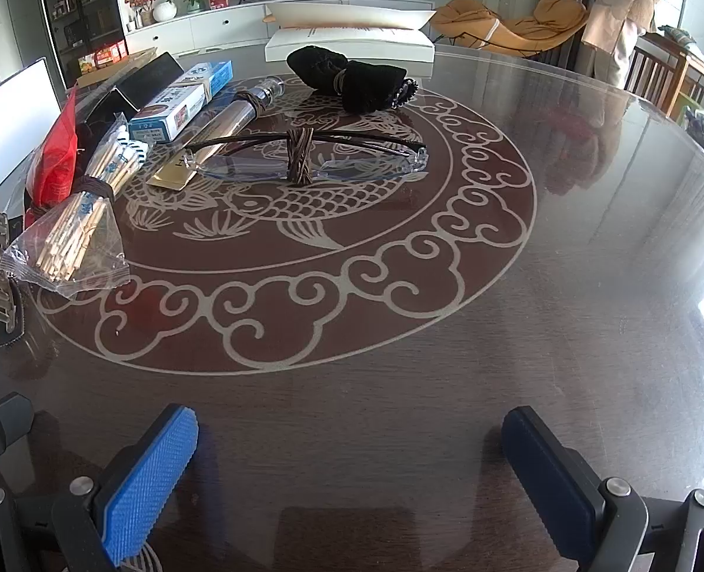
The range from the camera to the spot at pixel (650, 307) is 6 inches.
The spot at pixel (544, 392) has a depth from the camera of 5 inches.
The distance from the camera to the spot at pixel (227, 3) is 79 inches.
